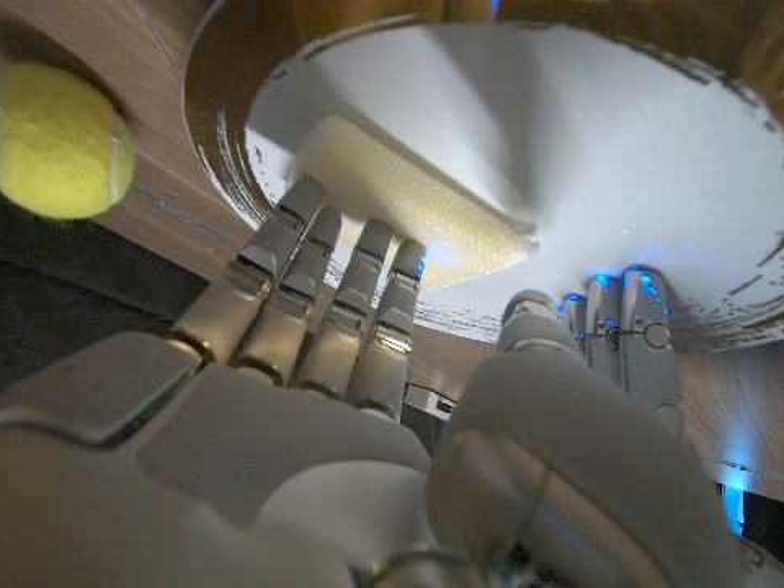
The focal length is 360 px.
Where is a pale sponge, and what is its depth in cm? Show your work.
Position in the image: (376, 185)
Edge pixels: (301, 149), (495, 271)
Apparent span = √((495 − 301)² + (271 − 149)²) = 229 px
Real span ≈ 8.7 cm
Distance from the camera = focal length × real span / apparent span = 360 × 8.7 / 229 = 13.7 cm
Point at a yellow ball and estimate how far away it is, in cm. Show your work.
Position in the image: (49, 138)
Edge pixels: (2, 192), (96, 90)
Apparent span = √((96 − 2)² + (192 − 90)²) = 139 px
Real span ≈ 5.9 cm
Distance from the camera = focal length × real span / apparent span = 360 × 5.9 / 139 = 15.3 cm
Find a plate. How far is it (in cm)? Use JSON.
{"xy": [663, 129], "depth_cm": 8.9}
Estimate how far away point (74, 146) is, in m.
0.158
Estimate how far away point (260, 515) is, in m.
0.054
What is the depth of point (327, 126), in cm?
12.4
